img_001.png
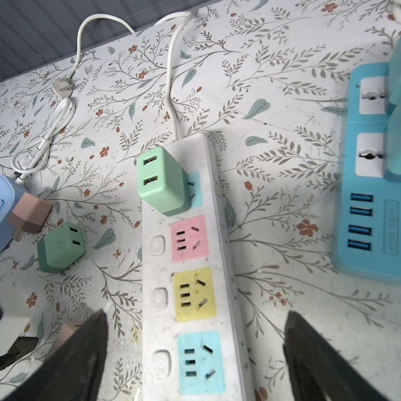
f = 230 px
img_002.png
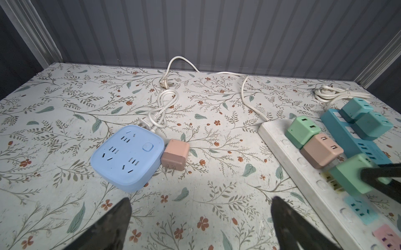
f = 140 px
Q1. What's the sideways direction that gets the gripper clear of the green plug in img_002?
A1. Left.

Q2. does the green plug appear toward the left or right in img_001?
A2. Left.

